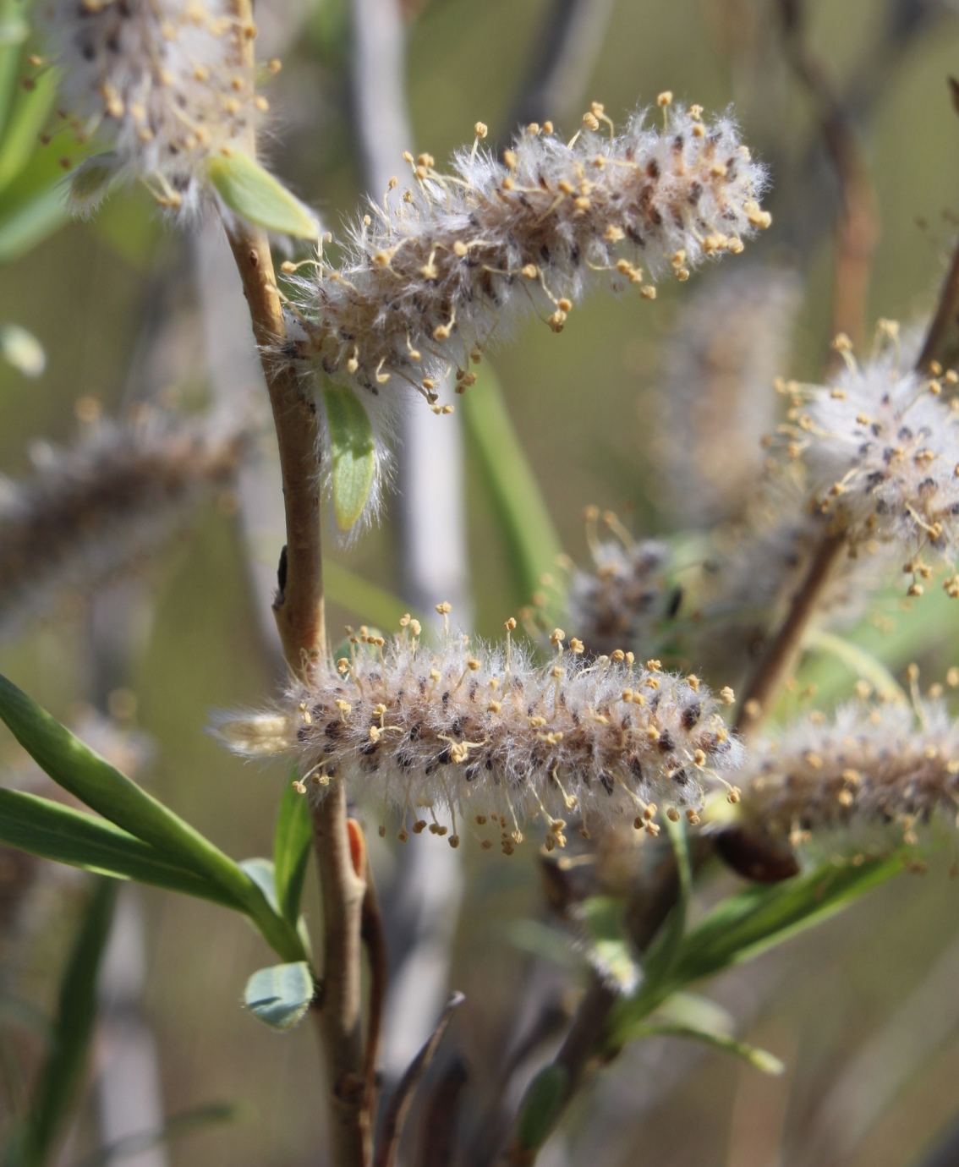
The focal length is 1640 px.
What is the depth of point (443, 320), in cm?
9.7
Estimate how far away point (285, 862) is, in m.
0.11
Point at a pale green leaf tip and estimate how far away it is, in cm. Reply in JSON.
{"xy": [349, 454], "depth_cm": 9.5}
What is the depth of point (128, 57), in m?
0.09
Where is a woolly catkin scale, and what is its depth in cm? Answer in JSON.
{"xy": [501, 739], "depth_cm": 9.7}
